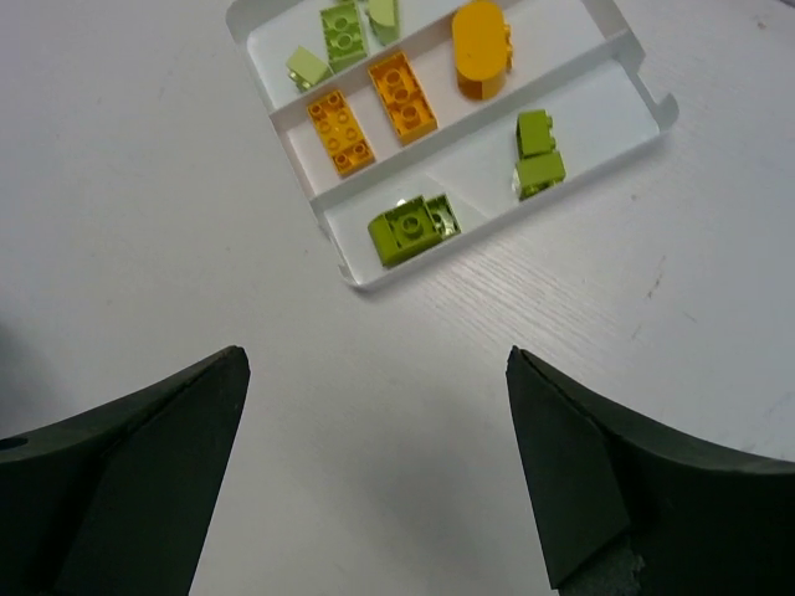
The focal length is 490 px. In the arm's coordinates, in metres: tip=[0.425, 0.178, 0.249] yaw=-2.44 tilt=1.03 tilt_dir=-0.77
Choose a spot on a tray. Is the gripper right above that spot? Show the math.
Tray: pixel (353, 276)
Spot straight below the gripper: (440, 367)
Error right in the image ≈ -0.069 m
Error up in the image ≈ 0.073 m
Image right, in the arm's axes = (cos(yaw), sin(yaw)) = (cos(-2.44), sin(-2.44)) = (-0.764, -0.645)
Image up, in the arm's axes = (-sin(yaw), cos(yaw)) = (0.645, -0.764)
Move = error right * image right + error up * image up = -0.069 * (-0.764, -0.645) + 0.073 * (0.645, -0.764) = (0.100, -0.011) m
Target = tip + move = (0.425, 0.178) + (0.100, -0.011) = (0.525, 0.167) m
Length of the move = sqrt(0.100^2 + (-0.011)^2) = 0.101 m
Lined up (within 0.02 m)? 0.101 >= 0.02, so no
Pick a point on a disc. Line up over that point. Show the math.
Disc: pixel (480, 46)
Spot straight below the gripper: (440, 367)
Error right in the image ≈ 0.035 m
Error up in the image ≈ 0.235 m
Image right, in the arm's axes = (cos(yaw), sin(yaw)) = (cos(-2.44), sin(-2.44)) = (-0.764, -0.645)
Image up, in the arm's axes = (-sin(yaw), cos(yaw)) = (0.645, -0.764)
Move = error right * image right + error up * image up = 0.035 * (-0.764, -0.645) + 0.235 * (0.645, -0.764) = (0.125, -0.202) m
Target = tip + move = (0.425, 0.178) + (0.125, -0.202) = (0.550, -0.024) m
Length of the move = sqrt(0.125^2 + (-0.202)^2) = 0.238 m
Lined up to begin with (within 0.02 m)? 0.238 >= 0.02, so no
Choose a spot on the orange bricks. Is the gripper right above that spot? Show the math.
Orange bricks: pixel (403, 96)
Spot straight below the gripper: (440, 367)
Error right in the image ≈ -0.026 m
Error up in the image ≈ 0.213 m
Image right, in the arm's axes = (cos(yaw), sin(yaw)) = (cos(-2.44), sin(-2.44)) = (-0.764, -0.645)
Image up, in the arm's axes = (-sin(yaw), cos(yaw)) = (0.645, -0.764)
Move = error right * image right + error up * image up = -0.026 * (-0.764, -0.645) + 0.213 * (0.645, -0.764) = (0.157, -0.146) m
Target = tip + move = (0.425, 0.178) + (0.157, -0.146) = (0.582, 0.032) m
Length of the move = sqrt(0.157^2 + (-0.146)^2) = 0.214 m
Lined up (within 0.02 m)? 0.214 >= 0.02, so no
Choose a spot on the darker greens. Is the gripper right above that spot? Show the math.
Darker greens: pixel (410, 230)
Spot straight below the gripper: (440, 367)
Error right in the image ≈ -0.018 m
Error up in the image ≈ 0.099 m
Image right, in the arm's axes = (cos(yaw), sin(yaw)) = (cos(-2.44), sin(-2.44)) = (-0.764, -0.645)
Image up, in the arm's axes = (-sin(yaw), cos(yaw)) = (0.645, -0.764)
Move = error right * image right + error up * image up = -0.018 * (-0.764, -0.645) + 0.099 * (0.645, -0.764) = (0.078, -0.064) m
Target = tip + move = (0.425, 0.178) + (0.078, -0.064) = (0.503, 0.114) m
Length of the move = sqrt(0.078^2 + (-0.064)^2) = 0.101 m
Lined up (within 0.02 m)? 0.101 >= 0.02, so no
